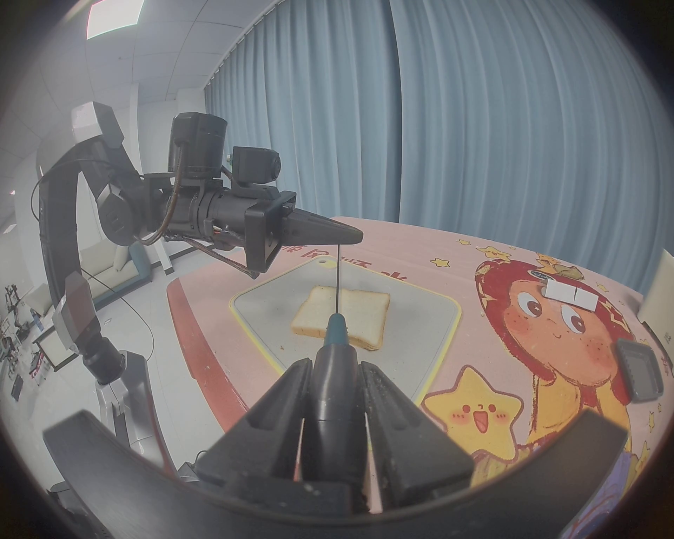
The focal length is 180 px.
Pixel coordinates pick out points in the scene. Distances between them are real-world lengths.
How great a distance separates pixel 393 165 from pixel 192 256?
321.9 cm

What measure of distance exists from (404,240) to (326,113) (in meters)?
1.19

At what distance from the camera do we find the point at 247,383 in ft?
0.44

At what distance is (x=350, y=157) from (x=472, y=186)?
747 mm

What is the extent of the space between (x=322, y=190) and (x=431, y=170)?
0.80 m

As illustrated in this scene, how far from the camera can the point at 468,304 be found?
20.2 centimetres

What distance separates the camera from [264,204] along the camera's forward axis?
0.13 metres

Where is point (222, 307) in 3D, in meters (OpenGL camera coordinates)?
(-0.162, -0.054, -0.230)

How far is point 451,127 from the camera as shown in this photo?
0.65 meters

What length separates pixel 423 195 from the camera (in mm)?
903

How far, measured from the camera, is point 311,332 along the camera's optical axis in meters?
0.17

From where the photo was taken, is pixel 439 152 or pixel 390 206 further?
pixel 390 206

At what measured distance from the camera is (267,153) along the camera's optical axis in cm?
12.2

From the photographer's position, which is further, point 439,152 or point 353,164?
point 353,164

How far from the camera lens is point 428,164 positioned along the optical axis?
812mm

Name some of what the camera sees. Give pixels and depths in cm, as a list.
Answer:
- bread (365,316): 18.3 cm

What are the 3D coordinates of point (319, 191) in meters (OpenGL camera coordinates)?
(-0.131, 0.603, -1.339)

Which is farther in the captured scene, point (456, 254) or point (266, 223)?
point (456, 254)
